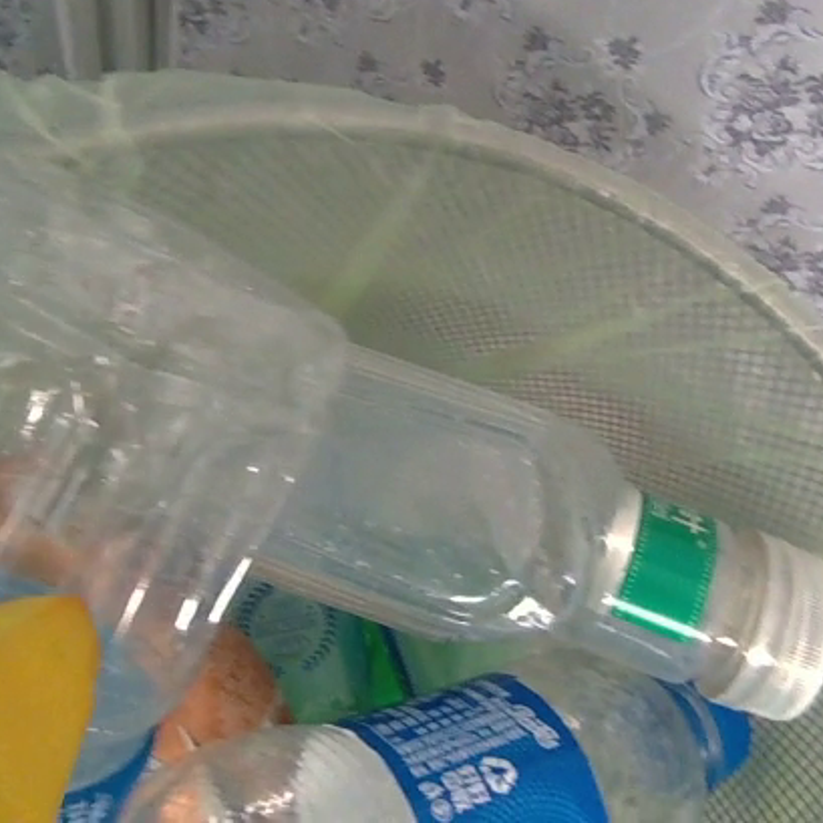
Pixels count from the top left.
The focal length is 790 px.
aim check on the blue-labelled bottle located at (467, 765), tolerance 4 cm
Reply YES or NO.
NO.

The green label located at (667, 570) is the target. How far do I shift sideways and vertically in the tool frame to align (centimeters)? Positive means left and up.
(-3.8, -4.4)

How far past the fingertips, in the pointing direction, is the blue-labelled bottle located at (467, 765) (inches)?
1.3

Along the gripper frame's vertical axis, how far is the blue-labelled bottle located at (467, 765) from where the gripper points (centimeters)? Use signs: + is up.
-6.8

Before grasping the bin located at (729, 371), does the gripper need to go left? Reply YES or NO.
NO.

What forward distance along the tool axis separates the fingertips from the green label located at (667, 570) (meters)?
0.062

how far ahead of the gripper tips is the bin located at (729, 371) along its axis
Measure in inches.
3.8

